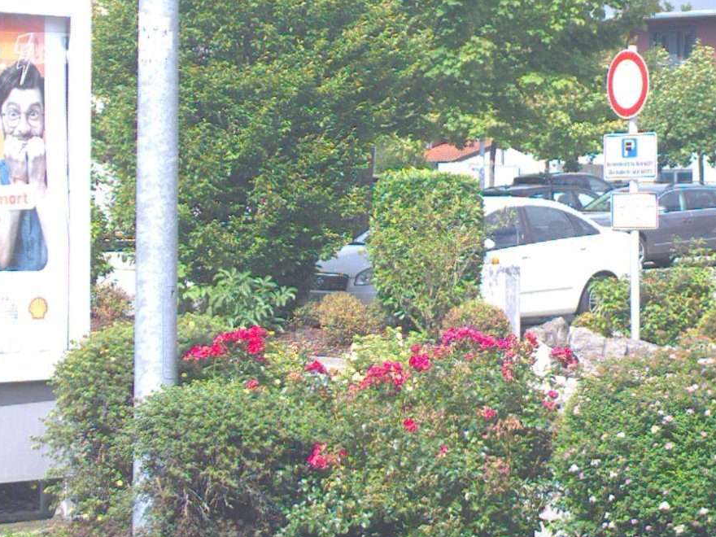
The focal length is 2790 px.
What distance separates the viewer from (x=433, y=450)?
1092cm

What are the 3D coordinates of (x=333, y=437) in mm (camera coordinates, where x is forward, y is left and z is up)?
(11743, 103, -707)

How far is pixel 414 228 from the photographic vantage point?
25.9 meters

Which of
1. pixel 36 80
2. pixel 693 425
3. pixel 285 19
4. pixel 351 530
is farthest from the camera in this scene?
pixel 285 19

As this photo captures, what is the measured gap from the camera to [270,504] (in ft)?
38.6

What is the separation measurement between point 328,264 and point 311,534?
52.8 feet

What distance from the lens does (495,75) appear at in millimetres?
29668

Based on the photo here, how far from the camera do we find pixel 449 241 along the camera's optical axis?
81.7 feet

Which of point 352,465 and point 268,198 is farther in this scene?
point 268,198

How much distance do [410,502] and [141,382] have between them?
6.44ft

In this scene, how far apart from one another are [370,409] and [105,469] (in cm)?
180

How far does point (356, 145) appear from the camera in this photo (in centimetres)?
2652

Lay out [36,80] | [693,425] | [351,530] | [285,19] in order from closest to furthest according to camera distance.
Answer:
[693,425] → [351,530] → [36,80] → [285,19]

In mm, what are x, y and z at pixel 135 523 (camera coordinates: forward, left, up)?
(12870, 1024, -1168)

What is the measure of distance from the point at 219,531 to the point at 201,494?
0.60 ft

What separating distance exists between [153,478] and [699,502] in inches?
137

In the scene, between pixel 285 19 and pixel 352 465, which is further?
pixel 285 19

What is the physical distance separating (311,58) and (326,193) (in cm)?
128

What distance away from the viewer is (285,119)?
2628cm

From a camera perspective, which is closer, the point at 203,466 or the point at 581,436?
the point at 581,436

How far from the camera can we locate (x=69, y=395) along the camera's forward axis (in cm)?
1389

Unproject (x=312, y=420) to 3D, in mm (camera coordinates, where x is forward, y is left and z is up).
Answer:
(11793, 192, -636)

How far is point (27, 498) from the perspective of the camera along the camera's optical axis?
48.1ft
